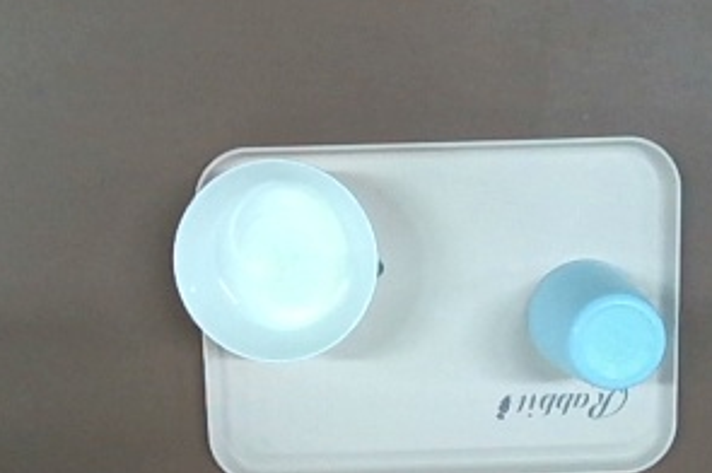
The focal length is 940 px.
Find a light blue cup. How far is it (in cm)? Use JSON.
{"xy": [594, 329], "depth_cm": 52.4}
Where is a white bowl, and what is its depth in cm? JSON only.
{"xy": [273, 240], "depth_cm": 58.3}
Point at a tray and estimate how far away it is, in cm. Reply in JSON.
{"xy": [435, 392], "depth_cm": 61.5}
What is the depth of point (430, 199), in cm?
59.6
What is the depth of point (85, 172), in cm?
59.3
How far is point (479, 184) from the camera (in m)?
0.595
